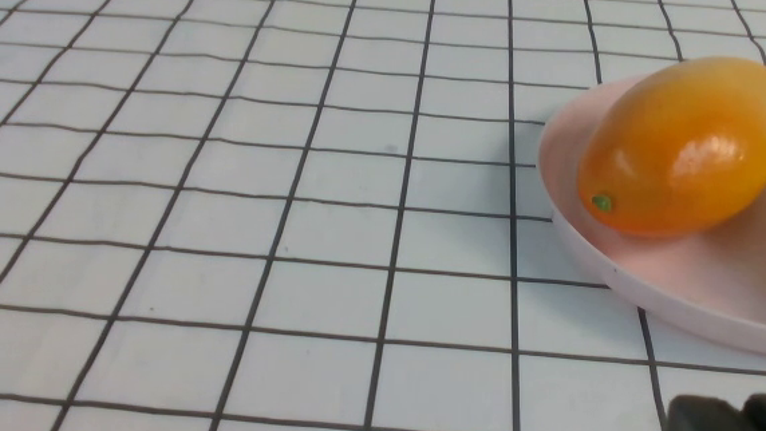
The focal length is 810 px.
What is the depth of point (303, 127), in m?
0.394
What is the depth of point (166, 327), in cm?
29.4
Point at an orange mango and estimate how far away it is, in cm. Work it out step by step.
Position in the image: (691, 149)
Edge pixels: (611, 108), (765, 185)
Size in the image = √((765 - 611)² + (185 - 108)²) = 172 px
Real size ≈ 6.6 cm
Depth = focal length × real size / size in the image = 810 × 6.6 / 172 = 31.1 cm
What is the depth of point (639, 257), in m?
0.325
